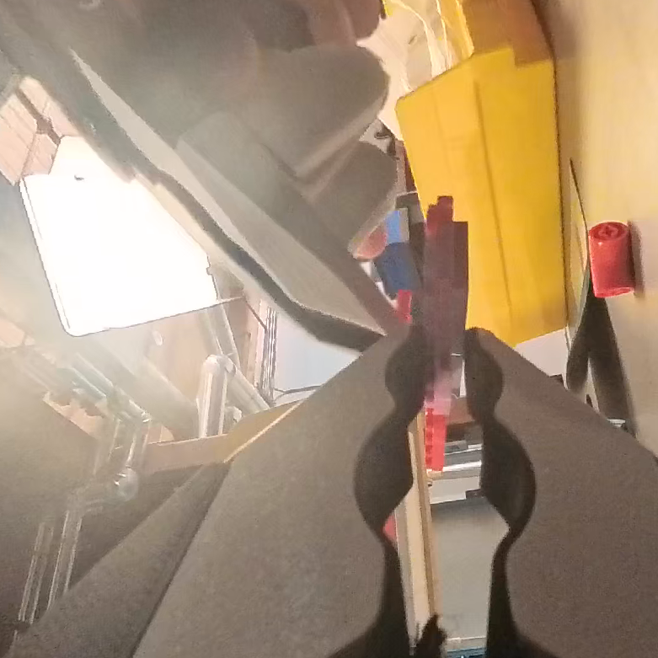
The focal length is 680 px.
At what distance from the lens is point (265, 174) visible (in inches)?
6.51

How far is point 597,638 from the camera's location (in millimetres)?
64

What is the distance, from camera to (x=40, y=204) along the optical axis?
0.967 metres

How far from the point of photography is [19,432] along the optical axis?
3358 mm

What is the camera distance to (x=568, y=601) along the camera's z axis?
69 mm

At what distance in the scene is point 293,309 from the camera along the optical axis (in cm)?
19.2

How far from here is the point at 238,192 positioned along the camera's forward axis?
164 millimetres

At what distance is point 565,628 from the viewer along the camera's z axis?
0.066 m
